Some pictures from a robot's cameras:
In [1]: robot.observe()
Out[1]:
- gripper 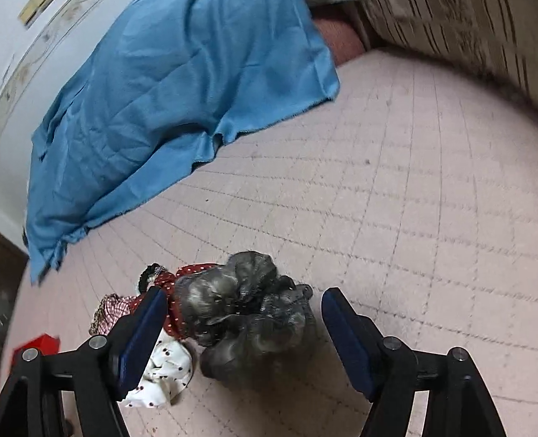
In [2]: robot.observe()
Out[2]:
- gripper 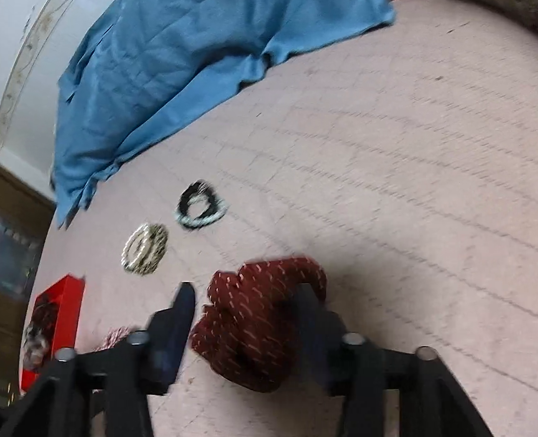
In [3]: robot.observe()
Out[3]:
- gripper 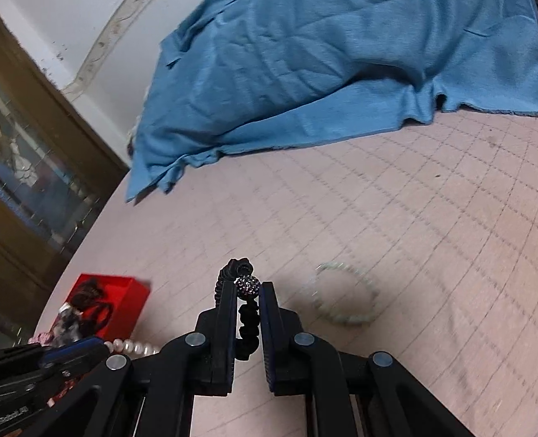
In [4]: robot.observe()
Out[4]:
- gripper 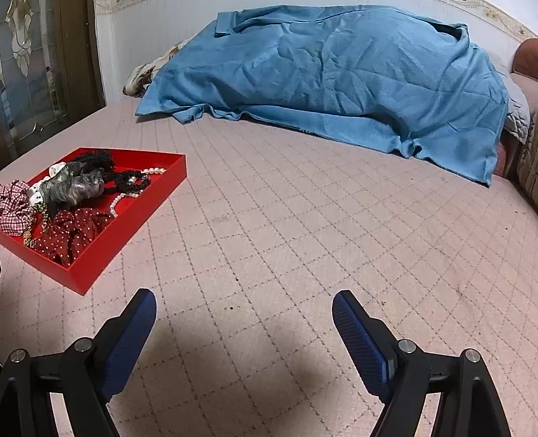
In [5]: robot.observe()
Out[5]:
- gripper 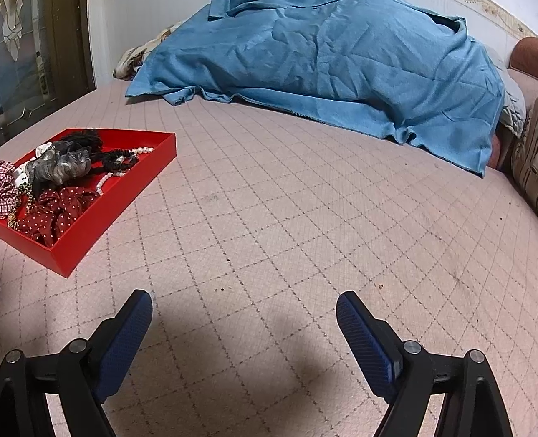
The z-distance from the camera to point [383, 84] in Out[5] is 18.6 in.
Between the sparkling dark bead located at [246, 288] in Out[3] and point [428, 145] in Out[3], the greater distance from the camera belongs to point [428, 145] in Out[3].
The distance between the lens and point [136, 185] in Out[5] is 10.1 in.
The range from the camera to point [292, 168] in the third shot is 13.9 in.
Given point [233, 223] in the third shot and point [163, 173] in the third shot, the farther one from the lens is point [163, 173] in the third shot.
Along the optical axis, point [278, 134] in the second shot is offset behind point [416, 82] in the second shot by 2.7 in.
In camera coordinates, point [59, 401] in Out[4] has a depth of 4.1 in.
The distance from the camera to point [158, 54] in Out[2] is 14.2 in.
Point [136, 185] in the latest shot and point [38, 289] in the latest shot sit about 6.1 in from each other.
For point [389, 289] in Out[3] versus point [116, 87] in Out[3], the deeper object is point [116, 87] in Out[3].
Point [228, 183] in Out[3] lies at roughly 16.6 in from the camera.
